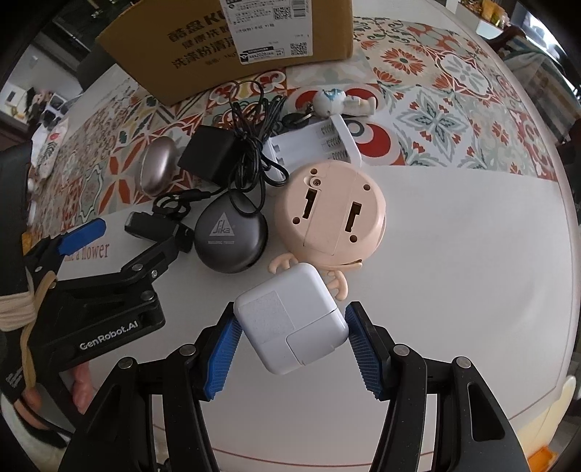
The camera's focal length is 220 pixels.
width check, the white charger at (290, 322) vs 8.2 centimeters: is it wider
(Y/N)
N
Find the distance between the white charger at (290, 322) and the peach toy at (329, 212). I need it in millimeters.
A straight line from the white charger at (290, 322) to the peach toy at (329, 212) would be 63 millimeters long.
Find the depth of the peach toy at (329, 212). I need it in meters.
Seen from the camera, the peach toy at (329, 212) lies at a depth of 0.122 meters.
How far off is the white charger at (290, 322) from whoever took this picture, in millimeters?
The depth of the white charger at (290, 322) is 92 millimeters.
